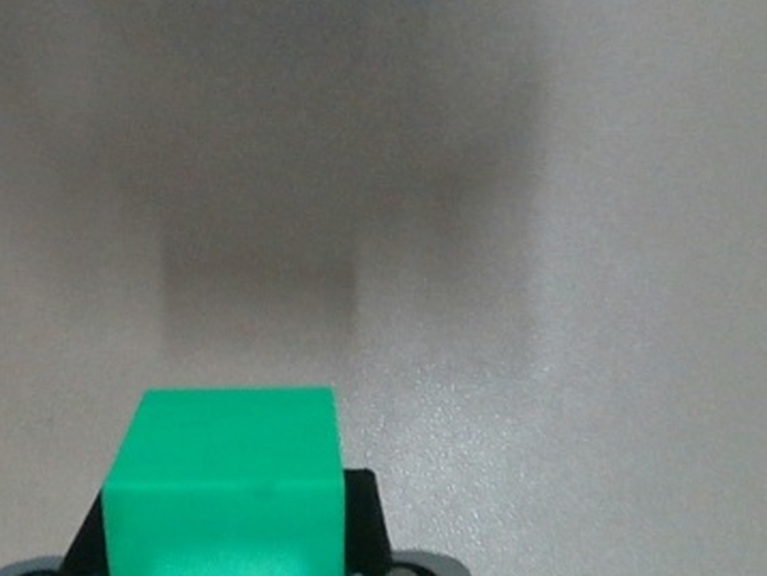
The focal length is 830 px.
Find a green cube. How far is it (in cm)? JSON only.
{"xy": [226, 489], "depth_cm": 11.9}
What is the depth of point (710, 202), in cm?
20.3
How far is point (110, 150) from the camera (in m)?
0.22
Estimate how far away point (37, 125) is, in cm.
21.7
